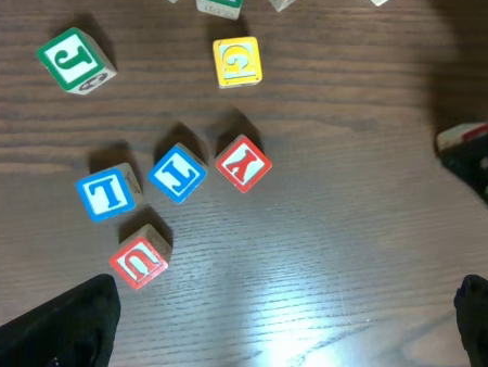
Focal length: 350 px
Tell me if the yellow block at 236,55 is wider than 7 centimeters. nope
